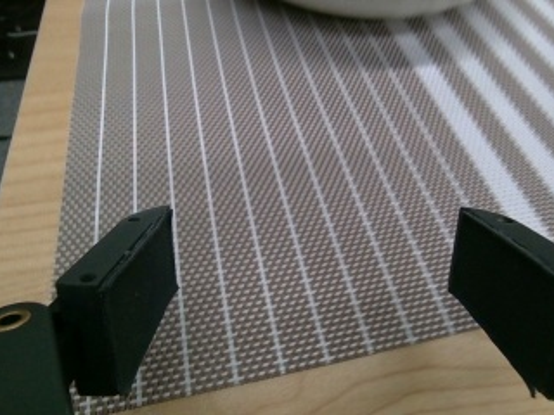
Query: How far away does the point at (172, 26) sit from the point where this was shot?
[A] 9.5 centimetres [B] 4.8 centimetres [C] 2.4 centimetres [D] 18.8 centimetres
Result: [D] 18.8 centimetres
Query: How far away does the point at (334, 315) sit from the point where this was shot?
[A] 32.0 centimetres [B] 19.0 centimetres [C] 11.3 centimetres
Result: [C] 11.3 centimetres
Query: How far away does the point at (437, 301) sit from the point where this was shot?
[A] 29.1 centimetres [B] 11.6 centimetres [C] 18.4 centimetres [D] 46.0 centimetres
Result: [B] 11.6 centimetres
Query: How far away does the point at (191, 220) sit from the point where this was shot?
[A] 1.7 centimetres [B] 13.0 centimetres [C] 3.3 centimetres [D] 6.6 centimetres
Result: [B] 13.0 centimetres
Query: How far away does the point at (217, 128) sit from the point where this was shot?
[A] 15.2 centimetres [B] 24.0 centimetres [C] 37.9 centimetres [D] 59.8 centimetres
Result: [A] 15.2 centimetres
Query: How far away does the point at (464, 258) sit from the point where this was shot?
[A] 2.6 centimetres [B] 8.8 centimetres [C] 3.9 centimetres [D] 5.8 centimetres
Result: [B] 8.8 centimetres
